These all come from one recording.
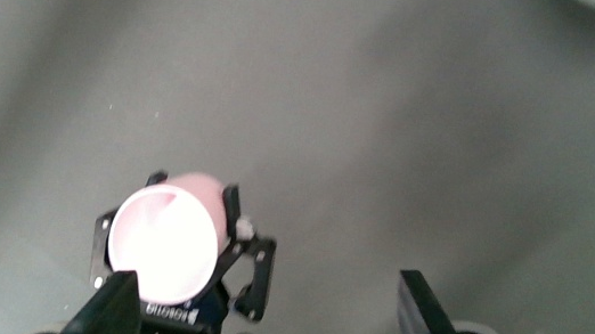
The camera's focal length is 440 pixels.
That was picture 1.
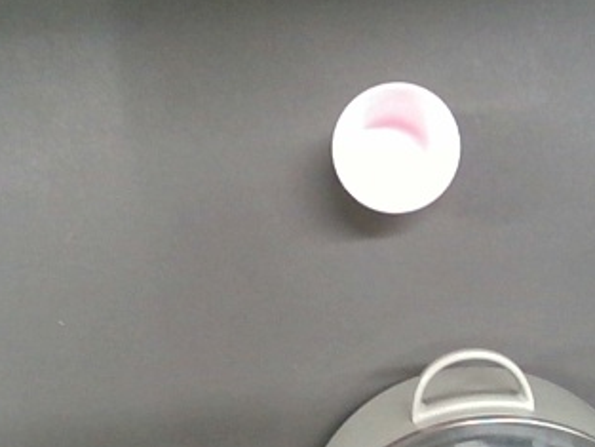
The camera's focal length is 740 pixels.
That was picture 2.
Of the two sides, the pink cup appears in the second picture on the right.
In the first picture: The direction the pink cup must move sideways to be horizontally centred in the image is right.
